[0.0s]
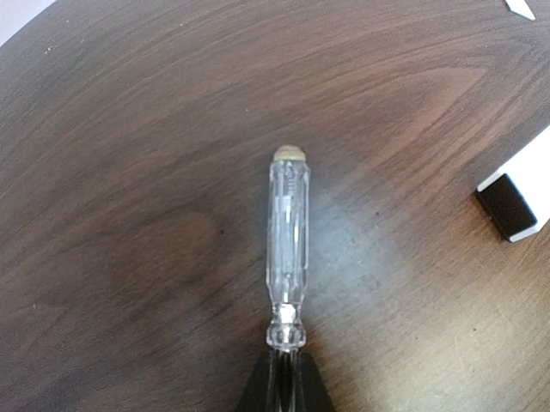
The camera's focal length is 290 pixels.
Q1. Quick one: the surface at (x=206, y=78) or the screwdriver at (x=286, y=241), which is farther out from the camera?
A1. the surface at (x=206, y=78)

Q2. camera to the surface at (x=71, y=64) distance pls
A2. Close to 0.171m.

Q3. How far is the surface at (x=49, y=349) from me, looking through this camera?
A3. Maybe 0.102m.

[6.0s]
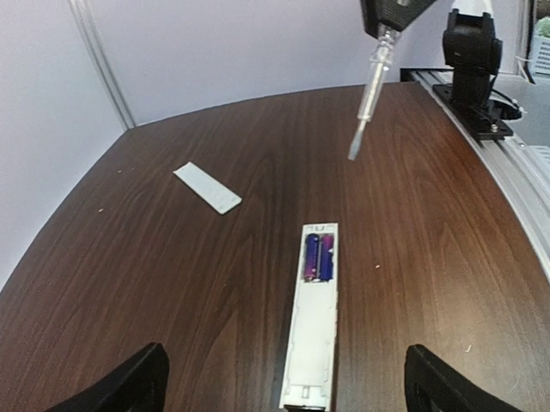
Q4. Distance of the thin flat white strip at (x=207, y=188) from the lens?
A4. About 0.360m from the camera.

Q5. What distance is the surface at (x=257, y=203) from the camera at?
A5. About 0.319m.

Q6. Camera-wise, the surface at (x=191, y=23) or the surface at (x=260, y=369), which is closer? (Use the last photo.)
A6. Closer: the surface at (x=260, y=369)

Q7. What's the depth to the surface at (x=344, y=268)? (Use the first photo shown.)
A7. Approximately 0.106m.

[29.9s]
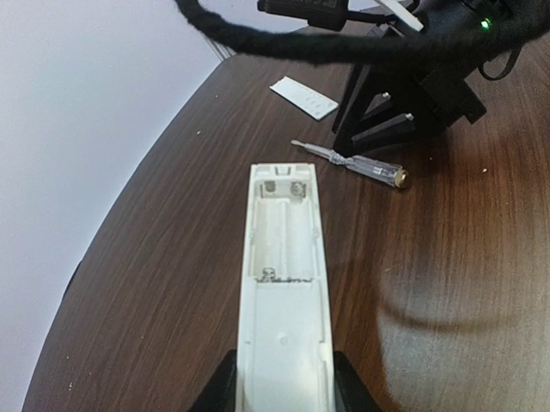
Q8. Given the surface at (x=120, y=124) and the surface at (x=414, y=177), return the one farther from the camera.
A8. The surface at (x=120, y=124).

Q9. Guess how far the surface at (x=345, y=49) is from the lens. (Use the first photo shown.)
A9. Around 0.143m.

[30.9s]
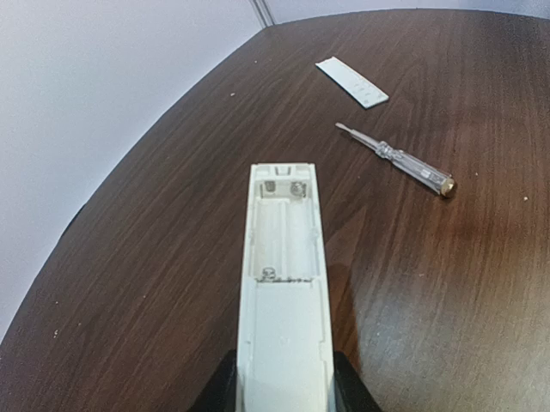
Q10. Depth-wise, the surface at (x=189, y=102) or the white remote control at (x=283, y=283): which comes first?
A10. Closer: the white remote control at (x=283, y=283)

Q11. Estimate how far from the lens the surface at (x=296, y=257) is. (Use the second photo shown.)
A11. Looks like 0.254m.

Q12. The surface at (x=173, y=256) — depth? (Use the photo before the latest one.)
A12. About 0.281m.

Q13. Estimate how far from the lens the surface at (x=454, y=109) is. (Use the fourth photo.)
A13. Looks like 0.227m.

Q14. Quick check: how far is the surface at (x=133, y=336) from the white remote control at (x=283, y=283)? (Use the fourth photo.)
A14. Somewhere around 0.191m.

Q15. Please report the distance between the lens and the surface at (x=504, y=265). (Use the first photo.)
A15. Depth: 0.099m.

